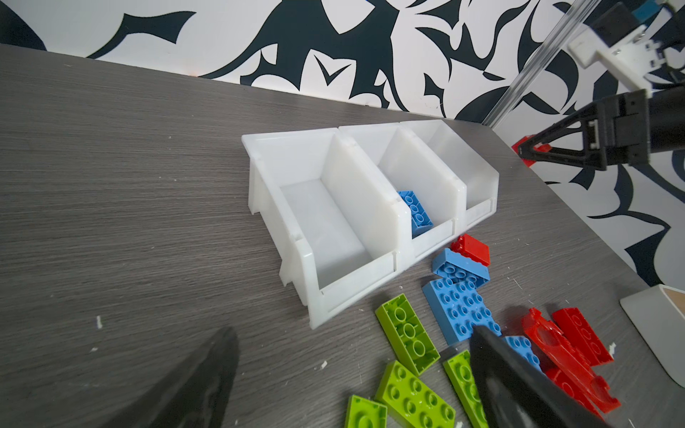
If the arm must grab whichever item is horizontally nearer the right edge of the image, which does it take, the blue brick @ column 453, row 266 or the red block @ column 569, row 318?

the red block

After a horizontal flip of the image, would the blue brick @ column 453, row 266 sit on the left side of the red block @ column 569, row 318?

no

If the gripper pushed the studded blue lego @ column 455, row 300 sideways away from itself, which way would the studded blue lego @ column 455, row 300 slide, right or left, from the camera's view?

right

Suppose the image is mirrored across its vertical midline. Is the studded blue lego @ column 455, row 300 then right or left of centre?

left

